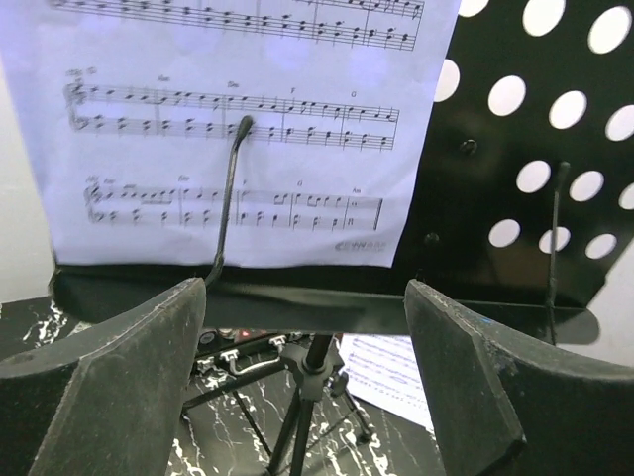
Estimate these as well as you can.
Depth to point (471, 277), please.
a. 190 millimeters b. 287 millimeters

b

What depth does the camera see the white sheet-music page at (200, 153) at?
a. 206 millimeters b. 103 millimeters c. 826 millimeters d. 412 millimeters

a

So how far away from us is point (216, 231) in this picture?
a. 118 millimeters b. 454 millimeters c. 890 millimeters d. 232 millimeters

d

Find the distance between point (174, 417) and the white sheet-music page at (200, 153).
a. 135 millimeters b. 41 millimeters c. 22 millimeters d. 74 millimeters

a

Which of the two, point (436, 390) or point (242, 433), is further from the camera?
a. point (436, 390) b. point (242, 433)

b

